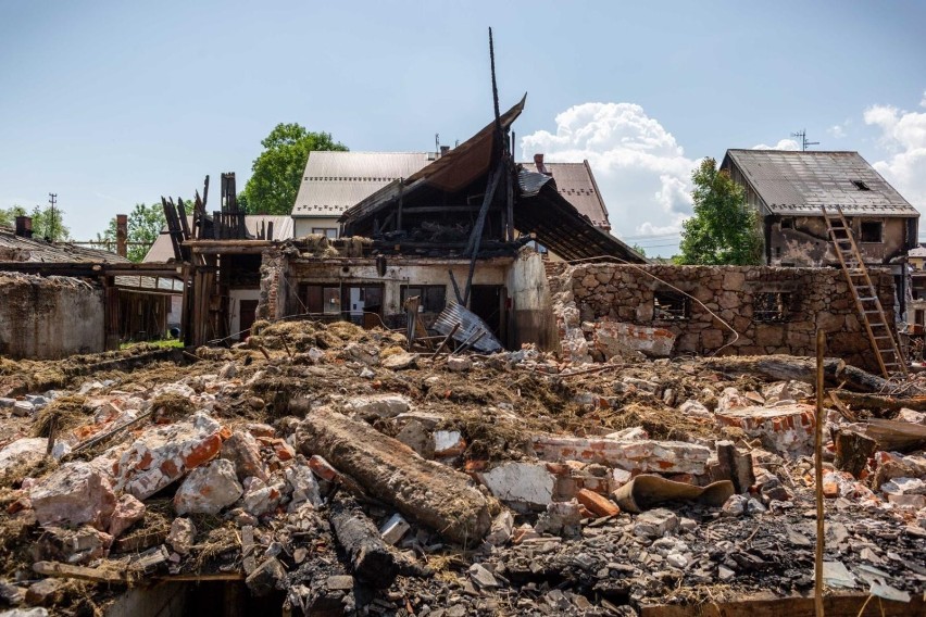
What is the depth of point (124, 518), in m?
3.623
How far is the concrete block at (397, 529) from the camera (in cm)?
388.1
